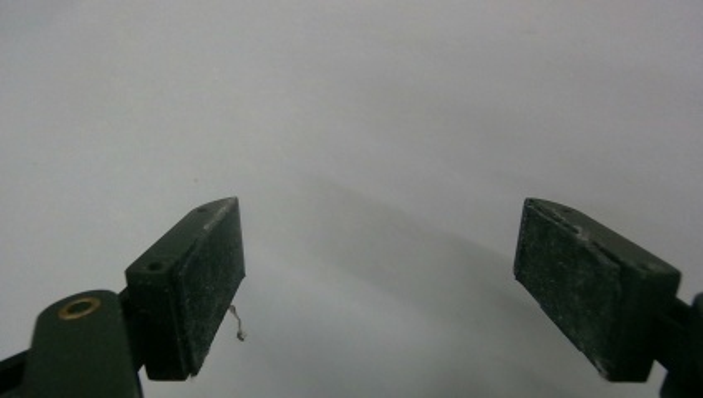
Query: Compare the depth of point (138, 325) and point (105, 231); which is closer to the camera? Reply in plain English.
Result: Pretty sure it's point (138, 325).
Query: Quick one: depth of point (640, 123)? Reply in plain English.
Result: 12.6 cm from the camera.
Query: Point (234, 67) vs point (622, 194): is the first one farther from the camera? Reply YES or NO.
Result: YES
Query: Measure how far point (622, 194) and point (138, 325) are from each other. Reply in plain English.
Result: Roughly 14.2 cm.
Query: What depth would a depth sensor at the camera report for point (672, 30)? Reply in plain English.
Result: Depth: 13.4 cm.
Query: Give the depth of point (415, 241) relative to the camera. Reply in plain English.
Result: Roughly 12.6 cm from the viewpoint.
